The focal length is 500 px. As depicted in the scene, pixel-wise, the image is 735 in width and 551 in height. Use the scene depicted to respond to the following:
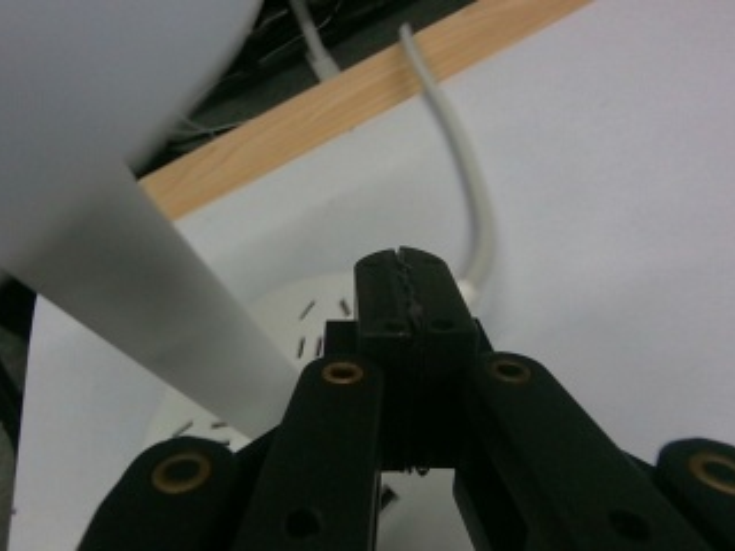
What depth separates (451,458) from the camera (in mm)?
83

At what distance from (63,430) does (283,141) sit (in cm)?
20.5

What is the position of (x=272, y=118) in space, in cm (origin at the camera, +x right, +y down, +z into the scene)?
(-6.6, -10.9, 34.4)

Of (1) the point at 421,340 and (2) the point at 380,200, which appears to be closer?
(1) the point at 421,340

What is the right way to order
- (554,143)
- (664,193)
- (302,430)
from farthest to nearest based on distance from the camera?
(554,143) > (664,193) > (302,430)

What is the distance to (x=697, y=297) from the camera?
16.5 cm

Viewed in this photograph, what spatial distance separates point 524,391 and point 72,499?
19.8 cm

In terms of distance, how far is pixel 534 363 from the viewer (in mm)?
77

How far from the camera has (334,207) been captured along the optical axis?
24.3cm

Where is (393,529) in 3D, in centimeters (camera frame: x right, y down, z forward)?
(0.6, 6.3, 12.3)

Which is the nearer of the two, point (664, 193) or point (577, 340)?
point (577, 340)

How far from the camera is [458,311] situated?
0.084m

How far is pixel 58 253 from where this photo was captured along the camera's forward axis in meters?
0.069

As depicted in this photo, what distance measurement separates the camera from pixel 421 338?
0.256 feet

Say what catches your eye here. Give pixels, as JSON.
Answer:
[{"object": "lamp shade", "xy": [1, 127]}]

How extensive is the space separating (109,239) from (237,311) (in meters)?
0.036

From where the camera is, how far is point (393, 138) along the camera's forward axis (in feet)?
0.852

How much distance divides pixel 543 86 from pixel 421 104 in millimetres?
61
